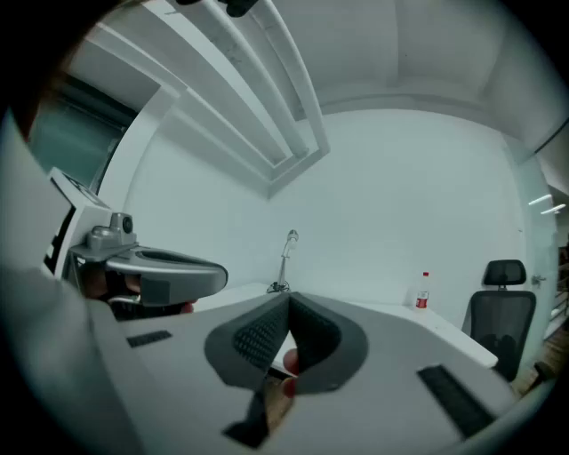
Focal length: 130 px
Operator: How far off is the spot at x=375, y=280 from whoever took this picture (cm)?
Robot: 70.3
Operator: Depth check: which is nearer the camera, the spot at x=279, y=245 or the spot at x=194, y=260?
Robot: spot at x=194, y=260
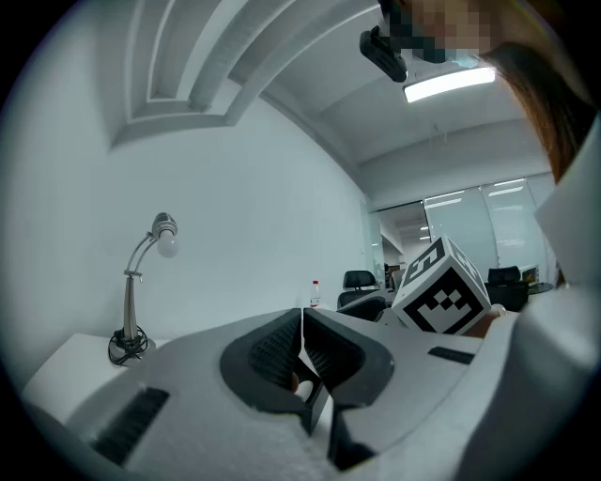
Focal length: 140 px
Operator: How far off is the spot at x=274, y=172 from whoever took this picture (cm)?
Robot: 88.2
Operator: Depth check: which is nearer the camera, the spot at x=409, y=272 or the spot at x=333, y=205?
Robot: spot at x=409, y=272
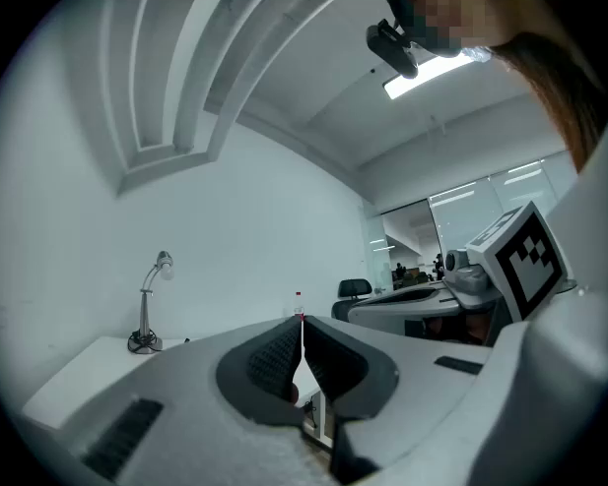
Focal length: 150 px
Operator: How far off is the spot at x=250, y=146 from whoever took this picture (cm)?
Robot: 110.2
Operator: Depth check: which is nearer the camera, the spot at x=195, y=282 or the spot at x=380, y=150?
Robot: spot at x=195, y=282
